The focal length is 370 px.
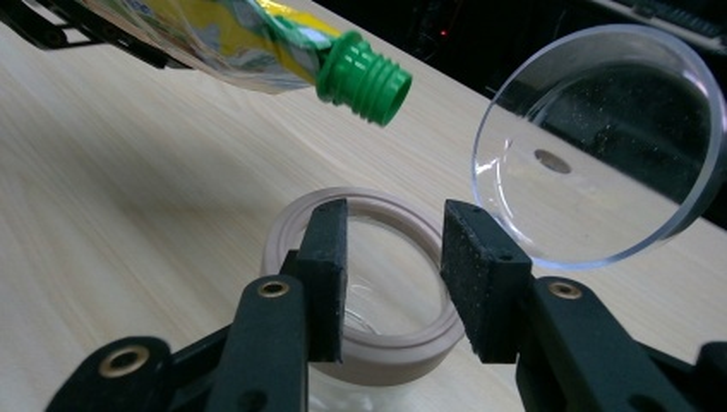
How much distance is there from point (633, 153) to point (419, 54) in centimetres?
207.7

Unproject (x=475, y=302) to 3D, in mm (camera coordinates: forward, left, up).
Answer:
(81, -24, -21)

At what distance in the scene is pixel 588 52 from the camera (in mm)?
129

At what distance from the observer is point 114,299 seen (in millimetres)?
195

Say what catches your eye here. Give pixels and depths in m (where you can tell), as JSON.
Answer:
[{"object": "clear lid", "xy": [590, 145]}, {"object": "jar", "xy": [372, 284], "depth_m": 0.249}]

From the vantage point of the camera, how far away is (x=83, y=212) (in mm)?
228

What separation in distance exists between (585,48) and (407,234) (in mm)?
97

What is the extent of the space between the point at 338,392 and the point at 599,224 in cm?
14.5

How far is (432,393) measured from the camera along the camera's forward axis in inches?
8.07

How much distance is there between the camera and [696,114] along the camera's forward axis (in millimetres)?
106

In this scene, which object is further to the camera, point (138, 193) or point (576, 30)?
point (576, 30)

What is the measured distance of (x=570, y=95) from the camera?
0.141 metres

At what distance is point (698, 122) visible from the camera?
0.106m

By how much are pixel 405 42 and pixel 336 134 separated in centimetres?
175.9

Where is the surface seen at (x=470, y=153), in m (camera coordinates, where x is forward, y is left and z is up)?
(0.421, -0.122, 0.059)

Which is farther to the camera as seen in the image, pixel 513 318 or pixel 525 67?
pixel 525 67

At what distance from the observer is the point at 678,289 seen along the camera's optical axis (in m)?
0.341

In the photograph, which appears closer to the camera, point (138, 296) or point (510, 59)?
point (138, 296)
